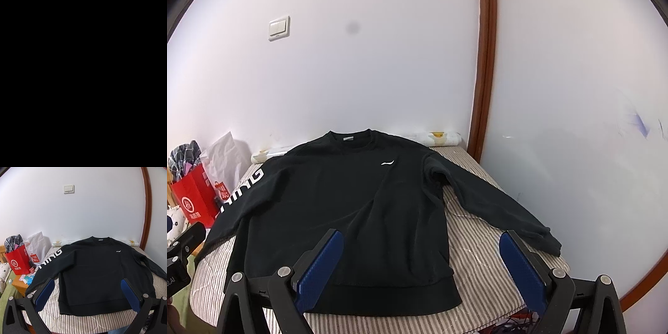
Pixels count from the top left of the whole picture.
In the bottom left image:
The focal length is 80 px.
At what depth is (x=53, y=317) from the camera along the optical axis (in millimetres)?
201

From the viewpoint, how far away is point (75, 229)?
2.215ft

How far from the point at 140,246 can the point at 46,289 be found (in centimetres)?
94.3

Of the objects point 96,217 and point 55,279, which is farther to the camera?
point 96,217

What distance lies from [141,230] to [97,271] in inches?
26.55

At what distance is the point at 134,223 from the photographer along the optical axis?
2.094 ft

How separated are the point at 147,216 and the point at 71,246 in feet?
2.62

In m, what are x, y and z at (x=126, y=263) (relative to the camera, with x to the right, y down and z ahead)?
(0.274, 0.080, 0.448)

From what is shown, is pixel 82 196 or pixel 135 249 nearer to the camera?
pixel 82 196

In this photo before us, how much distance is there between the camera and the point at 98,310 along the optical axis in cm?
22.8

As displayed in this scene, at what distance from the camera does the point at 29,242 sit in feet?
1.81

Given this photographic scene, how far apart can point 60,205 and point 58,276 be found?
55.7 centimetres

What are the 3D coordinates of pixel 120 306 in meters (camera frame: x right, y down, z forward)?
(0.144, 0.220, 0.228)

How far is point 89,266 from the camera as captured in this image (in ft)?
1.49

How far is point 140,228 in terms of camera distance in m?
0.65

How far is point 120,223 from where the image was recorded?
0.65 meters

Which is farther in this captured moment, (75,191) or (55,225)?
(55,225)
